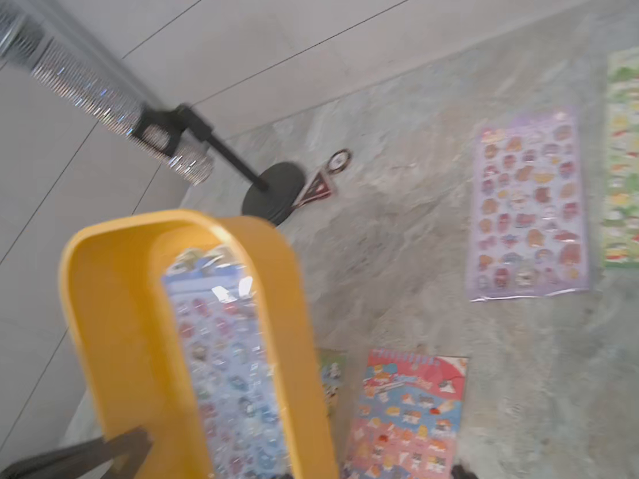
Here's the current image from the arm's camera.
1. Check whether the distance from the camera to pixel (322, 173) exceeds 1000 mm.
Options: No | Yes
No
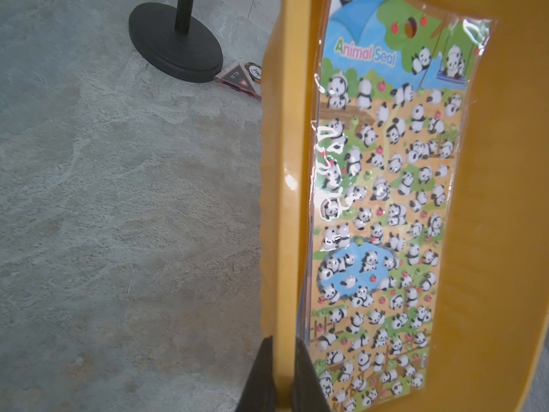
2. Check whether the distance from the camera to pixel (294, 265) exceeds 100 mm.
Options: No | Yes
No
